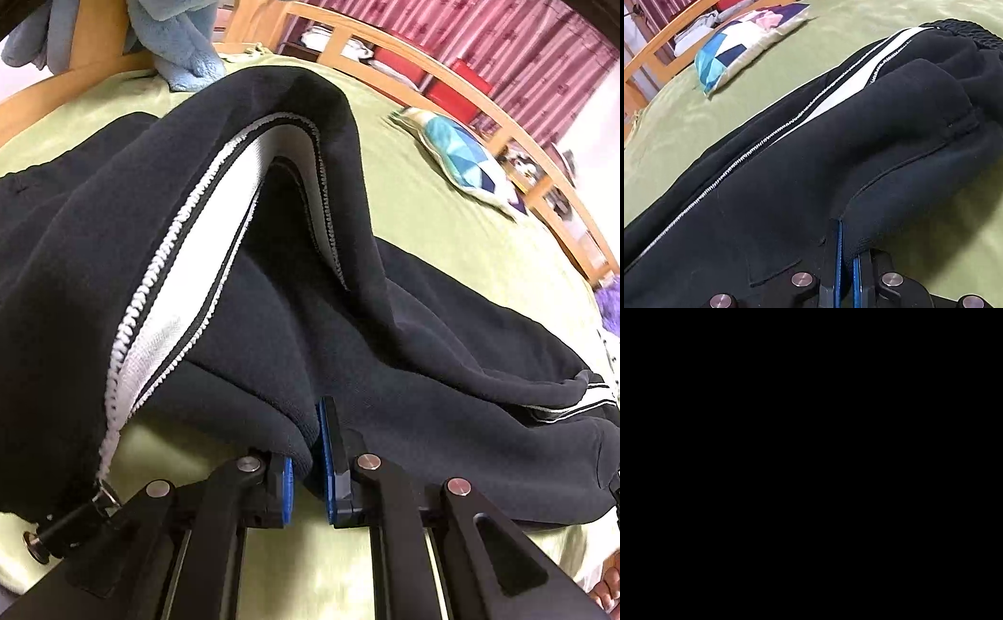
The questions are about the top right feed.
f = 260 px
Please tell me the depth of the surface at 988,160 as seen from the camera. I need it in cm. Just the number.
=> 11.9
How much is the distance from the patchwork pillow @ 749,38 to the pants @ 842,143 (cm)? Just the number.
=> 58.4
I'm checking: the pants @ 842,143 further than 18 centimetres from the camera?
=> No
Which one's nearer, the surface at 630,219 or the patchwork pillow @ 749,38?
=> surface at 630,219
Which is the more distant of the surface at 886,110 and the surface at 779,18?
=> surface at 779,18
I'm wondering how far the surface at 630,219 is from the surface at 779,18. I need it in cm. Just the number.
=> 60.0
